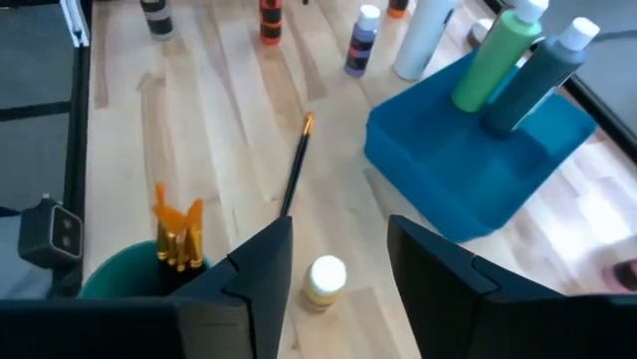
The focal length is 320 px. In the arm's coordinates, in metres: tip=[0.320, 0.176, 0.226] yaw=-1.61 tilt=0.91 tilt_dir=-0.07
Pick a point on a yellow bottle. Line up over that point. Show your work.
Yellow bottle: pixel (325, 277)
Going straight down, the gripper lands at: (317, 323)
Gap right in the picture ≈ 0.002 m
Gap up in the picture ≈ 0.020 m
Picture right, in the arm's axes = (cos(yaw), sin(yaw)) = (cos(-1.61), sin(-1.61)) = (-0.039, -0.999)
Picture up, in the arm's axes = (-sin(yaw), cos(yaw)) = (0.999, -0.039)
Move = gap right × picture right + gap up × picture up = 0.002 × (-0.039, -0.999) + 0.020 × (0.999, -0.039) = (0.020, -0.003) m
New position = tip + move = (0.320, 0.176) + (0.020, -0.003) = (0.340, 0.173) m
Distance to move = √(0.020² + (-0.003)²) = 0.02022 m
Lined up already (within 0.02 m)? 0.02022 ≥ 0.02, so no
